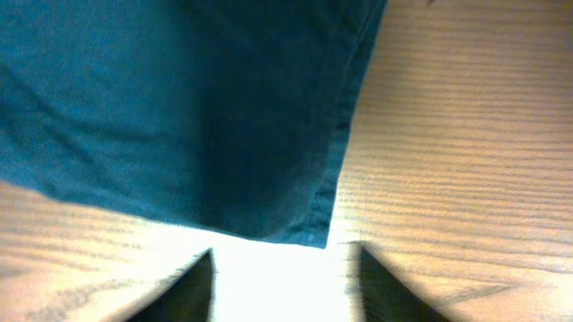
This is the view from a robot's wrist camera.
Operator: the depth at pixel column 51, row 110?
Robot: Around 152 mm.
Operator: How far off is pixel column 322, row 78 from pixel column 225, row 122?
Robot: Around 55 mm.
Operator: Not the pixel distance, the real one: how far is pixel column 76, row 139 from pixel column 260, row 101?
Robot: Around 100 mm.
Operator: How far away from the viewer does pixel column 225, row 122 sit?
Robot: Around 150 mm.
Operator: Give me the range from the camera to pixel column 80, row 97.
Robot: Around 150 mm.
